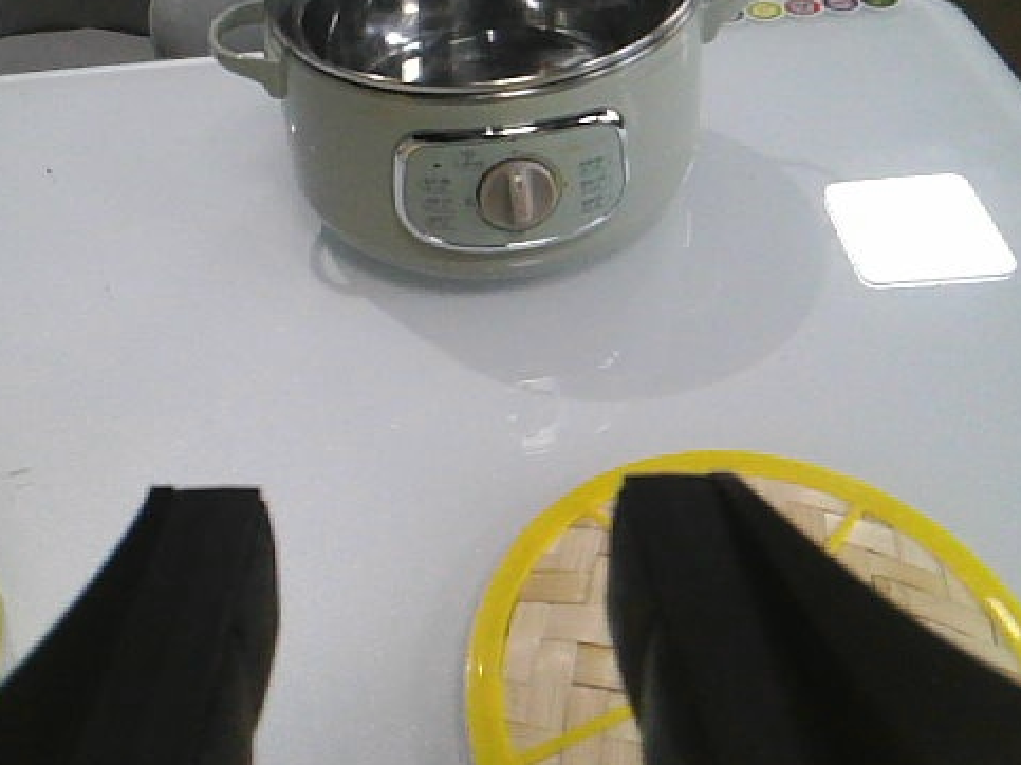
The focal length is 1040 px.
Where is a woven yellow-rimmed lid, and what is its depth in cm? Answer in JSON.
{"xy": [554, 732], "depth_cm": 38.5}
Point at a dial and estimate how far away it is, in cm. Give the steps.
Pixel: (516, 193)
Opposite edges: (478, 195), (559, 195)
Size in the image = 559 − 478 = 81 px
True size ≈ 4.0 cm
Distance = focal length × true size / size in the image = 1040 × 4.0 / 81 = 51.4 cm
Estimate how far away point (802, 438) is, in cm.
50.3
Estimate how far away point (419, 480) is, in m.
0.504
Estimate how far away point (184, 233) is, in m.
0.659
